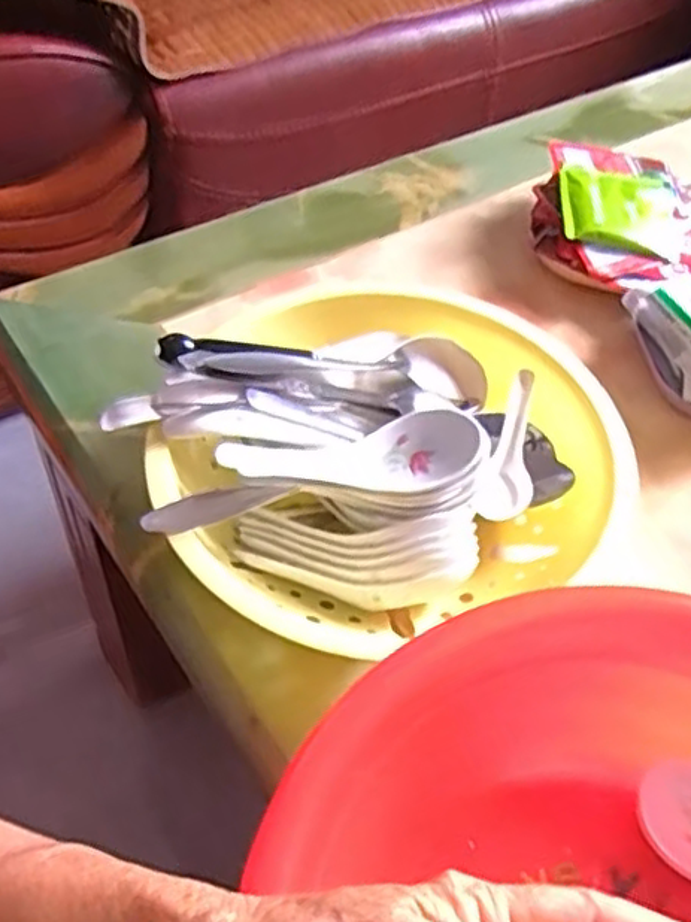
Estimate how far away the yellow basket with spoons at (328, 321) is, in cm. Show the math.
Edges: (142, 472), (639, 472)
Actual span ≈ 28.2 cm
Span in the image = 639 − 142 = 497 px
Focal length ≈ 880 px
Depth = focal length × actual span ÷ span in the image = 880 × 28.2 ÷ 497 = 49.9 cm
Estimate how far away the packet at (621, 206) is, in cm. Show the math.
Edges: (561, 211), (684, 232)
Actual span ≈ 9.3 cm
Span in the image = √((684 − 561)² + (232 − 211)²) = 125 px
Depth = focal length × actual span ÷ span in the image = 880 × 9.3 ÷ 125 = 65.5 cm
